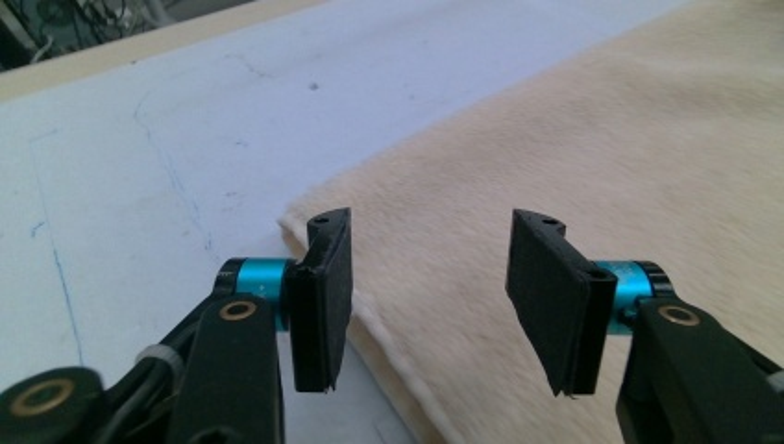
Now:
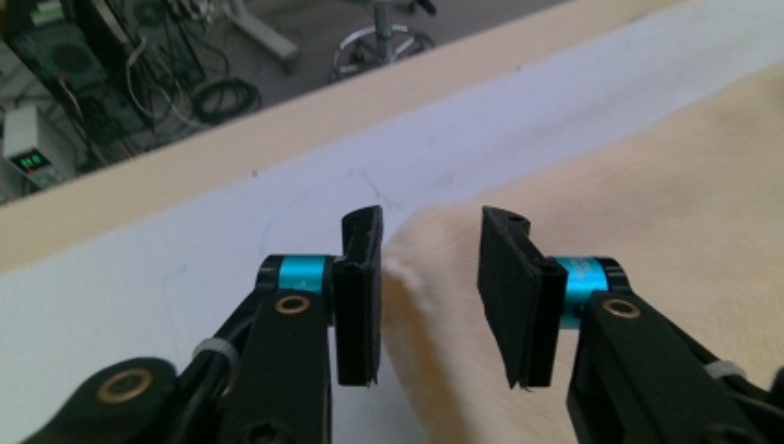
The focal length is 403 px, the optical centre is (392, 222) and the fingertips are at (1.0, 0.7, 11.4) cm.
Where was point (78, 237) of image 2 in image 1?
out of view
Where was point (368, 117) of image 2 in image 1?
[249, 22]
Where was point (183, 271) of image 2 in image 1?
[54, 133]
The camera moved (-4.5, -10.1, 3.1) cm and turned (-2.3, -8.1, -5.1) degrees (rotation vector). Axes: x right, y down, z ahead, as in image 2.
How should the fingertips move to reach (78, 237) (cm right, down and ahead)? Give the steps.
In image 1: out of view, so can't triangulate
Depth by eye ≈ 23.2 cm
Right of the camera ≈ -18.3 cm
Down from the camera ≈ 0.9 cm
From the fingertips = (right, down, depth) - fingertips = (-18.3, 0.9, 23.2) - (1.0, 0.7, 11.4) = (-19.3, 0.2, 11.8) cm
Between the fingers? no
